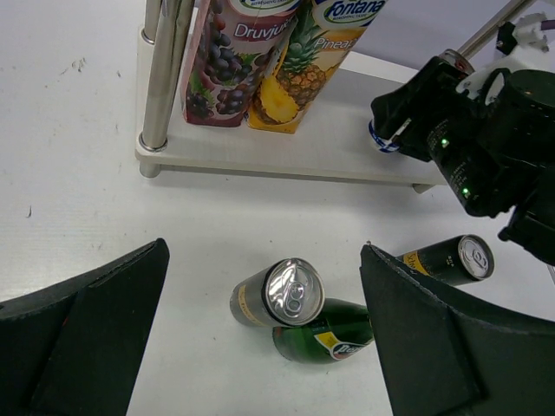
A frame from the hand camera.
- Which has the lower depth value, the surface at 447,321 or the surface at 264,378?
- the surface at 447,321
- Please compute the straight-line distance between the surface at 355,266 and the surface at 305,69. In inches, please.
- about 11.3 inches
- Say the depth of the surface at 46,332. In inches, please.
- about 2.8 inches
